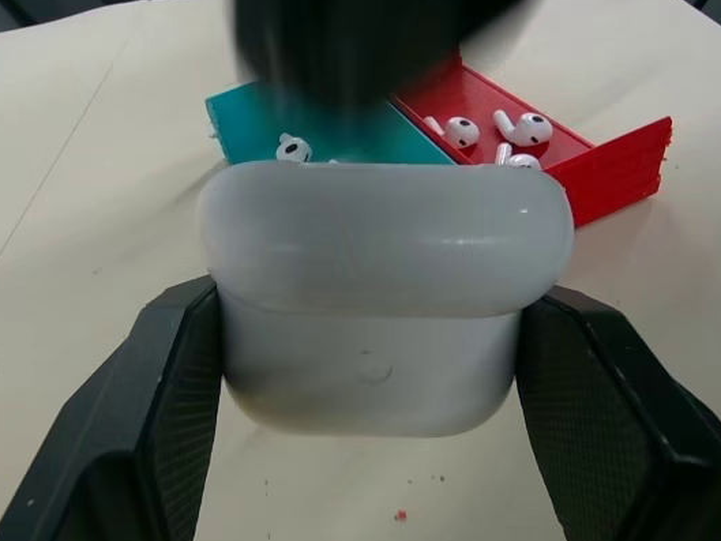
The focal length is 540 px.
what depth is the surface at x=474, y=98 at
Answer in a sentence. The distance between the camera and the surface at x=474, y=98 comes out to 0.342 m.
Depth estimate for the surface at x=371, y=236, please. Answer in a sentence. The z-distance from the camera to the surface at x=371, y=236 is 0.077 m.
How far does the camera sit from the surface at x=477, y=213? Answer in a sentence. The range from the camera to the surface at x=477, y=213 is 0.078 m.
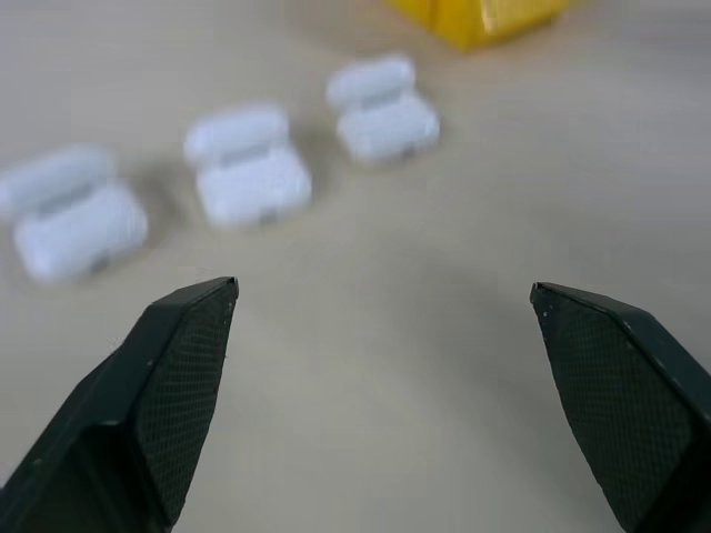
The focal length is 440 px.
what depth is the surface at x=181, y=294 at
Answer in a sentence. The distance between the camera and the surface at x=181, y=294 comes out to 0.084 m.
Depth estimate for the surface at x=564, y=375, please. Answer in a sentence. The z-distance from the camera to the surface at x=564, y=375 is 0.089 m.
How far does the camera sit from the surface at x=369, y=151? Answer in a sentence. The range from the camera to the surface at x=369, y=151 is 0.235 m.
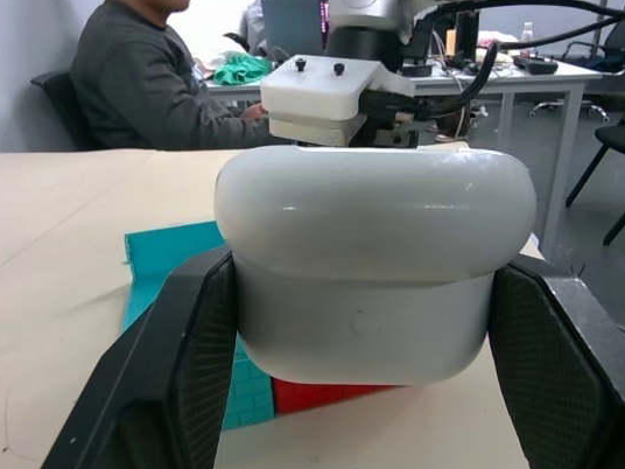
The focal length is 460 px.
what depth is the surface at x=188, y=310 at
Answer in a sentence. The distance between the camera and the surface at x=188, y=310 comes out to 0.071 m.
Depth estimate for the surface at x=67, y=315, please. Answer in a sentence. The z-distance from the camera to the surface at x=67, y=315 is 0.326 m.
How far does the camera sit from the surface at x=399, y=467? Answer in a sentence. The range from the camera to the surface at x=399, y=467 is 0.207 m.
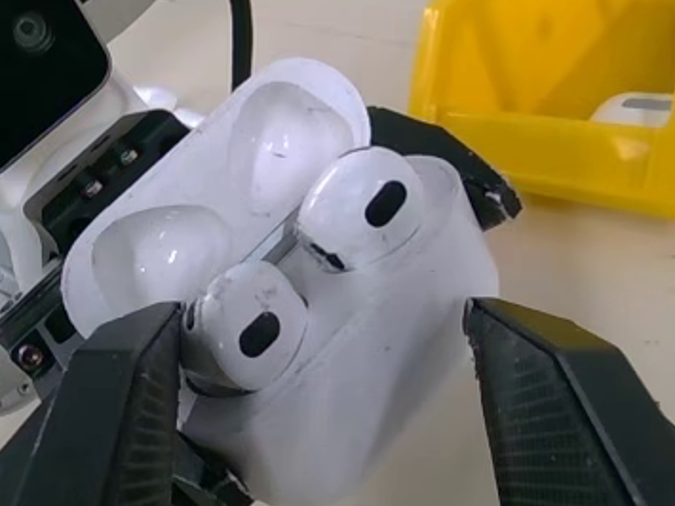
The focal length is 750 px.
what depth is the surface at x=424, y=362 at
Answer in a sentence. The distance between the camera and the surface at x=424, y=362 comes out to 0.112 m.
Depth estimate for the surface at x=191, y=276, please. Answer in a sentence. The z-distance from the camera to the surface at x=191, y=276 is 0.112 m.
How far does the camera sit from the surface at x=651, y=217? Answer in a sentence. The range from the camera to the surface at x=651, y=217 is 0.285 m.
